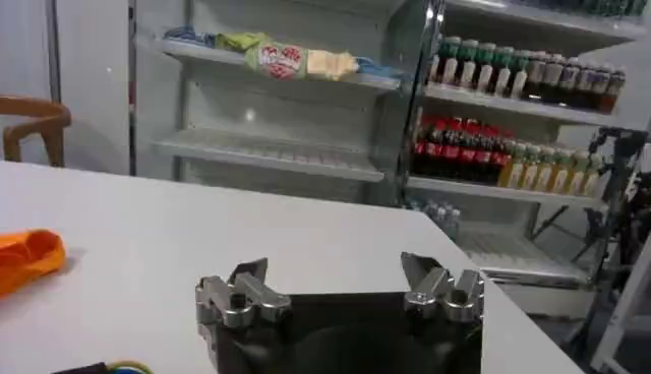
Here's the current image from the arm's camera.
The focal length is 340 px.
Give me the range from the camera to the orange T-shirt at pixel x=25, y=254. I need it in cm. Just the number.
33.2
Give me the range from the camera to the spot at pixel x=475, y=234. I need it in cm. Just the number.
182.5
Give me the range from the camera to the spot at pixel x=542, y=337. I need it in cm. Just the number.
37.7
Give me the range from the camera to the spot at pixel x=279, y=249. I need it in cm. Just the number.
48.2
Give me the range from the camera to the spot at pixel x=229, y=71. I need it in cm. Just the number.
154.4
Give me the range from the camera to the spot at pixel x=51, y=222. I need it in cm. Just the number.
45.4
